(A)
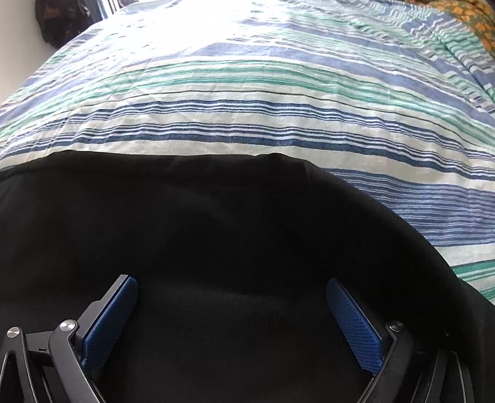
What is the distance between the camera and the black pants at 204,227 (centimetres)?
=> 11.7
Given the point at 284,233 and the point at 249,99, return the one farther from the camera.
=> point at 249,99
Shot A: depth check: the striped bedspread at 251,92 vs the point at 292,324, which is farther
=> striped bedspread at 251,92
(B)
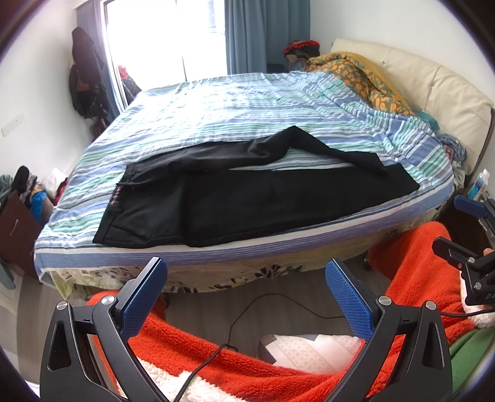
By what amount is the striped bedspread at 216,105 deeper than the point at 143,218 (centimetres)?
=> 52.8
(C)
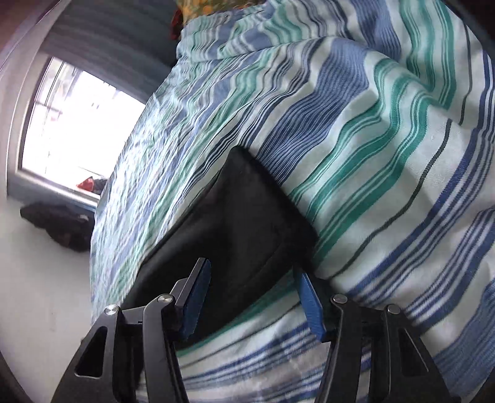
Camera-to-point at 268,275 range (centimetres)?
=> 11.4
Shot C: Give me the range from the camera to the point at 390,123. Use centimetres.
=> 8.8
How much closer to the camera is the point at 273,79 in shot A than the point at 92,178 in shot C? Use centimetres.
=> 212.9
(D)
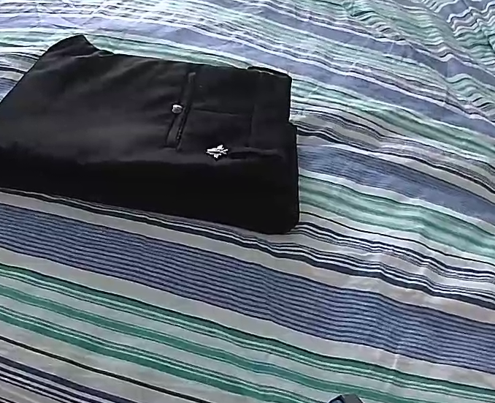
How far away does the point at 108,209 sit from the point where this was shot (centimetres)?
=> 39.1
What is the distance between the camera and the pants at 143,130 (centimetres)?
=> 42.2
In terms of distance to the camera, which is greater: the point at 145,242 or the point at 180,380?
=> point at 145,242
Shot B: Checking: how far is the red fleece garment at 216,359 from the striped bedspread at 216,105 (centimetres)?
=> 100.8
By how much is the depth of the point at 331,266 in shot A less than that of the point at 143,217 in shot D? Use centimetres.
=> 28.2
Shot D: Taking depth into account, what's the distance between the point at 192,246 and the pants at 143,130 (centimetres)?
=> 12.5
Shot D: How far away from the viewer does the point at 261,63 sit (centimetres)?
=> 63.9
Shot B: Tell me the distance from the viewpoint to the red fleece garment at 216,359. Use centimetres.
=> 20.0
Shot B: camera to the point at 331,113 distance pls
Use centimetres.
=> 79.6
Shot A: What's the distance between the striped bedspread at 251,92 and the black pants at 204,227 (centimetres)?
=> 12.7
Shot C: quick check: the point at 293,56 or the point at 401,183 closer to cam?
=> point at 401,183
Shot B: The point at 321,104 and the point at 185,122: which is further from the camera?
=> point at 321,104
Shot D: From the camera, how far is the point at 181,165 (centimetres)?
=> 39.1
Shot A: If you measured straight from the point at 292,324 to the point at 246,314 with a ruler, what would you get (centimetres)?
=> 2.4
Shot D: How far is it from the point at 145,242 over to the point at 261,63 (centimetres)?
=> 37.3
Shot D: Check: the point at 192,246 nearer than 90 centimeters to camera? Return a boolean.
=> true
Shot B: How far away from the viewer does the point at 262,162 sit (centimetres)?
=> 49.5
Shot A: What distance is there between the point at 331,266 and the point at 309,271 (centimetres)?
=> 1.2
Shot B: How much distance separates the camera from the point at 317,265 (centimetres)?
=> 52.4
